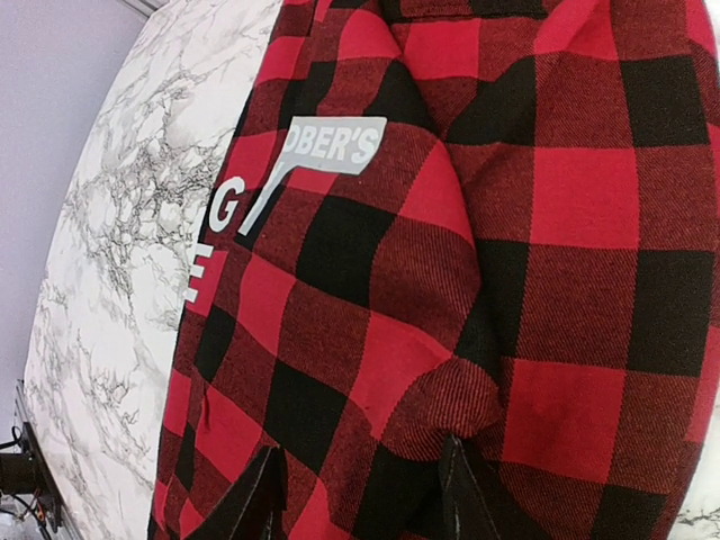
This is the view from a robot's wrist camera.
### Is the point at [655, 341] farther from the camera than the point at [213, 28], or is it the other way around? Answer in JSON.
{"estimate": "point at [213, 28]"}

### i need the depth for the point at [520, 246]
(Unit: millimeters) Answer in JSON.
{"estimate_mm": 125}

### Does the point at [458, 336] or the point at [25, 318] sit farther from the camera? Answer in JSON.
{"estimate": "point at [25, 318]"}

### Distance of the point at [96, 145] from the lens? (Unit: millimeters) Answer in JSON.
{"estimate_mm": 458}

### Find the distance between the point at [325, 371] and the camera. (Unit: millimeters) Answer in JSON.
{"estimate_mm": 147}

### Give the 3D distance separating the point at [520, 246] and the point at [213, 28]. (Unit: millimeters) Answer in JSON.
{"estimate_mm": 382}

